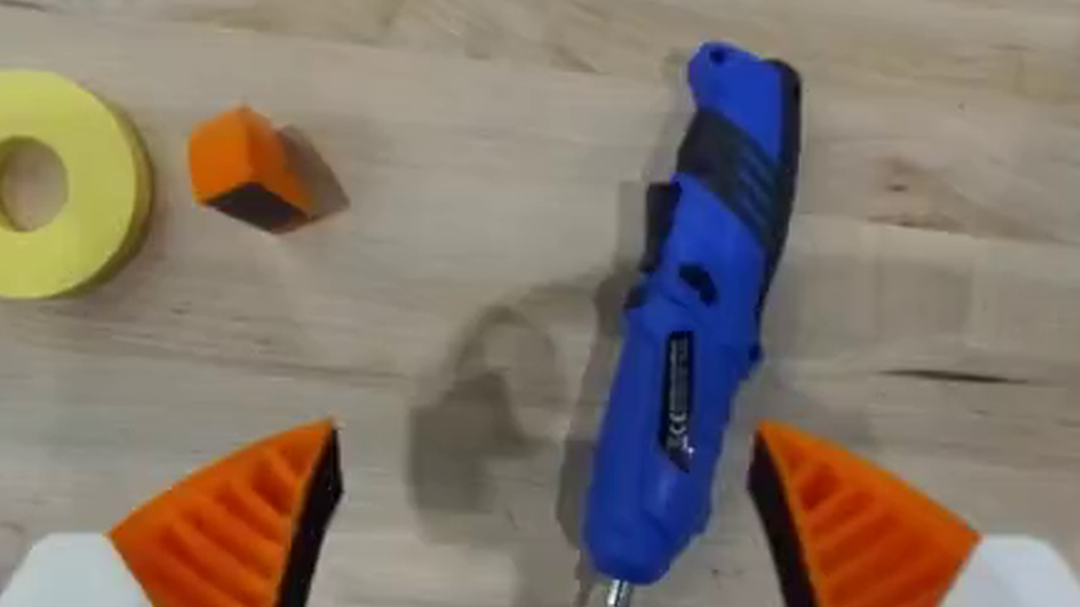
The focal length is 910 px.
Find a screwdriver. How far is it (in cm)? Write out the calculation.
Position in the image: (693, 327)
Endpoints: (637, 586), (751, 56)
Size in the image = sqrt((751 - 637)**2 + (586 - 56)**2) = 542 px
True size ~ 20.0 cm
Depth = focal length * true size / size in the image = 910 * 20.0 / 542 = 33.6 cm
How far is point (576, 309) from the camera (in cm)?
37.3
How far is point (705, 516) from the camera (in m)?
0.34
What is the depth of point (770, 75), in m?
0.33
